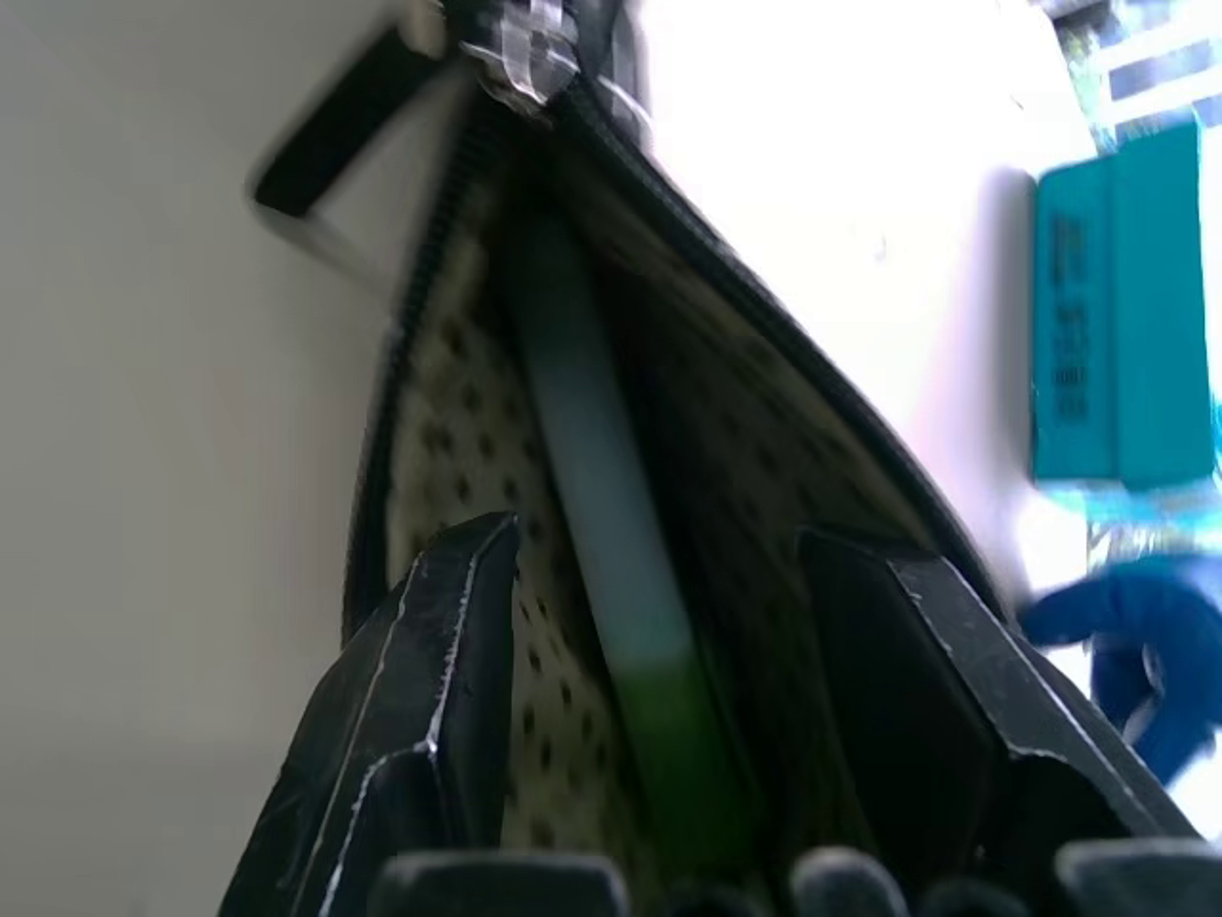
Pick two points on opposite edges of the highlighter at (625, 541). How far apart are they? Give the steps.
Real size ≈ 1.6 cm
Edge pixels: (578, 555), (660, 531)
Size in pixels = √((660 − 578)² + (555 − 531)²) = 85 px
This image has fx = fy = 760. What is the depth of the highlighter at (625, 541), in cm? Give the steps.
Distance = focal length × real size ÷ size in pixels = 760 × 1.6 ÷ 85 = 14.3 cm
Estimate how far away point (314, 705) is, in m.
0.062
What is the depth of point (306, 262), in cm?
12.3
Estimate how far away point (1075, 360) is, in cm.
37.7
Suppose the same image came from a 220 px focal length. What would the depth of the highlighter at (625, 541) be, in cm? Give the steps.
Distance = focal length × real size ÷ size in pixels = 220 × 1.6 ÷ 85 = 4.1 cm
